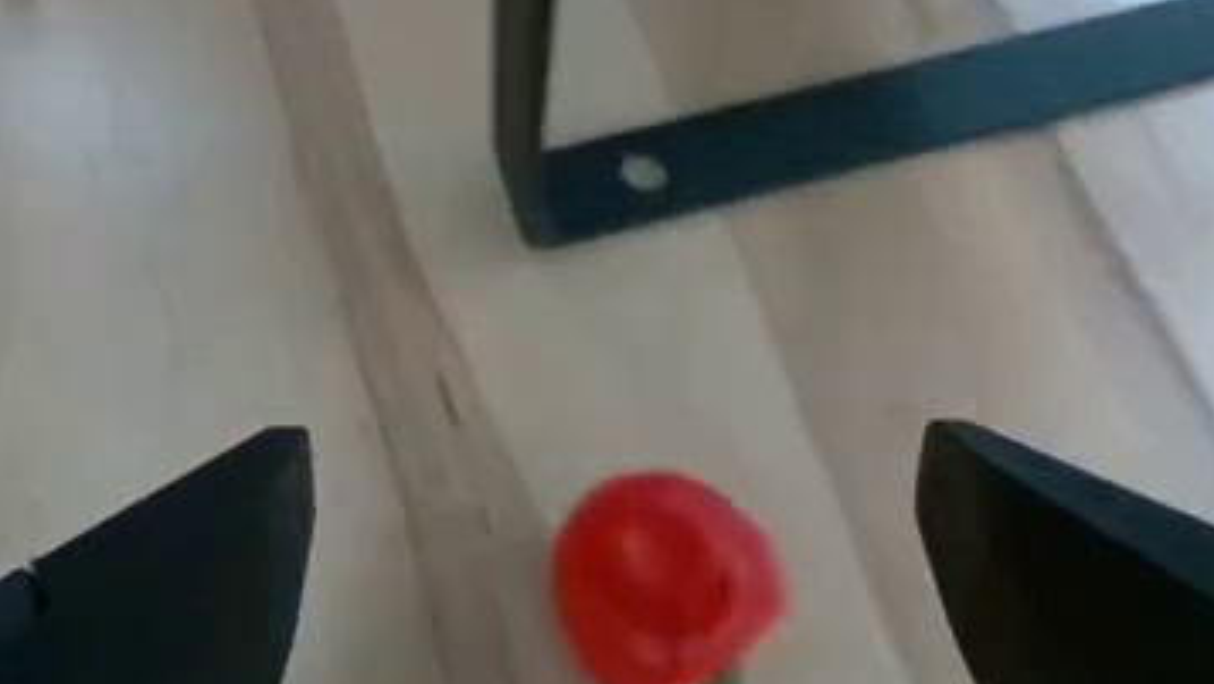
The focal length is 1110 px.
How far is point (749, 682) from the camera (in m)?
0.133
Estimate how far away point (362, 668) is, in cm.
13.1
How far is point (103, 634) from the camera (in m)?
0.066
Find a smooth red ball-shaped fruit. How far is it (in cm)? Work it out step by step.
Location: (664, 559)
Opposite edges: (578, 507), (734, 663)
Apparent size = sqrt((734 - 578)^2 + (663 - 507)^2) = 221 px
Real size: about 2.4 cm
Depth = focal length * real size / apparent size = 1110 * 2.4 / 221 = 12.1 cm
